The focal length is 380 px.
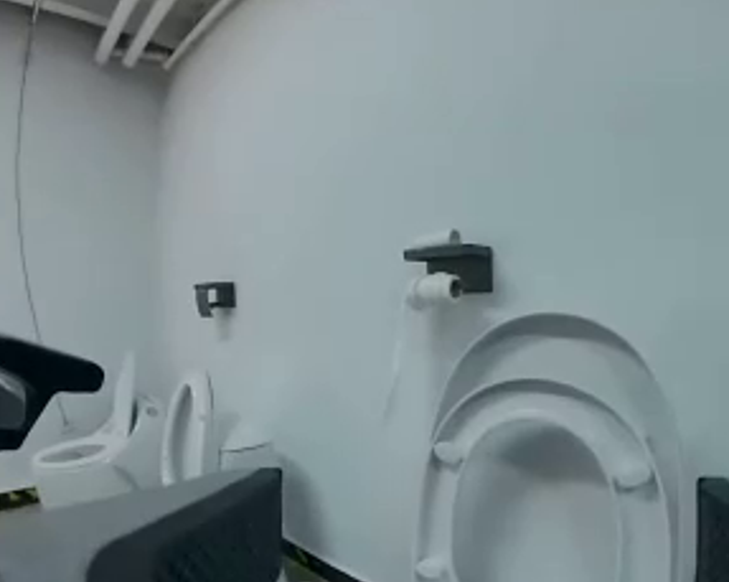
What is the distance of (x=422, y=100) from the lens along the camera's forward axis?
893 millimetres

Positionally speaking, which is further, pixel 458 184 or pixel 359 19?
pixel 359 19

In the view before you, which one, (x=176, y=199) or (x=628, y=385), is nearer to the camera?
(x=628, y=385)

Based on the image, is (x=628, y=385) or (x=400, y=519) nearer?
(x=628, y=385)

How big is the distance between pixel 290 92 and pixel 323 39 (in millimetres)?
213

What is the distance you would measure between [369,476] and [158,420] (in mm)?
1079

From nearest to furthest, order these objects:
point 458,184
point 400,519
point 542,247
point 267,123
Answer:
point 542,247
point 458,184
point 400,519
point 267,123

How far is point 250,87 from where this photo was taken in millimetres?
1530

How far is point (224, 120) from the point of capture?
168.4 centimetres

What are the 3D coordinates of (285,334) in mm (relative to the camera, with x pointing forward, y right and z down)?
(1301, -259, 139)

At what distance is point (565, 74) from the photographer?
0.636 meters

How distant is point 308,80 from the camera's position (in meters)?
1.235

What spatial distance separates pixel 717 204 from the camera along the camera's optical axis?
0.446 metres

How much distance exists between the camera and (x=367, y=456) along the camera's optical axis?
105.0cm

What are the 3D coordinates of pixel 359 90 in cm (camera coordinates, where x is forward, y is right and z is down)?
(105.7, -3.7, -56.9)

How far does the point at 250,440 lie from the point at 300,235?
62.6cm

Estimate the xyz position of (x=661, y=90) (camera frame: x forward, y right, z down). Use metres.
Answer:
(0.503, 0.503, -0.375)

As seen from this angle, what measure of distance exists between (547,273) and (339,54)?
946 mm

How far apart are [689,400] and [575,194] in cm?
43.4

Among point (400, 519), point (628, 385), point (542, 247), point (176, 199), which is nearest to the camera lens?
point (628, 385)

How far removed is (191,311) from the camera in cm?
190.8

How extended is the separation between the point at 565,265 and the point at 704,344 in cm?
29.2

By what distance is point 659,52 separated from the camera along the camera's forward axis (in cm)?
50.0
